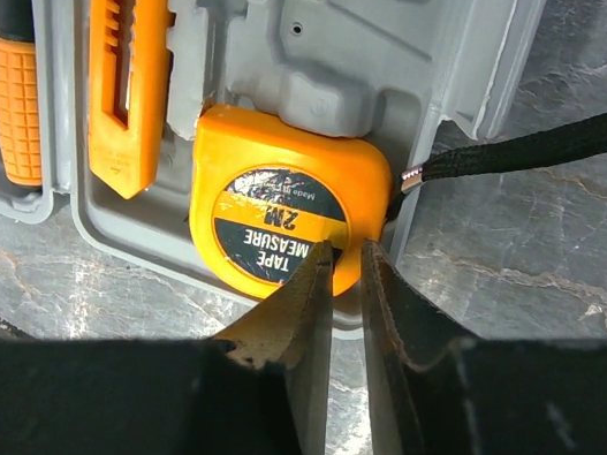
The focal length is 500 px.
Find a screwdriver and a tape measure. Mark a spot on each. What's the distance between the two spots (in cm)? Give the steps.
Screwdriver: at (13, 59), depth ≈ 16.7 cm
Tape measure: at (290, 190), depth ≈ 14.8 cm
Gap across the image ≈ 10.6 cm
Depth gap = 16.7 − 14.8 = 1.9 cm
Total distance = √(gap across the image² + depth gap²) = √(10.6² + 1.9²) = 10.8 cm
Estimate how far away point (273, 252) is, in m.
0.156
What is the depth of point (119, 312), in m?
0.226
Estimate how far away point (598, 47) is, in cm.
13.8
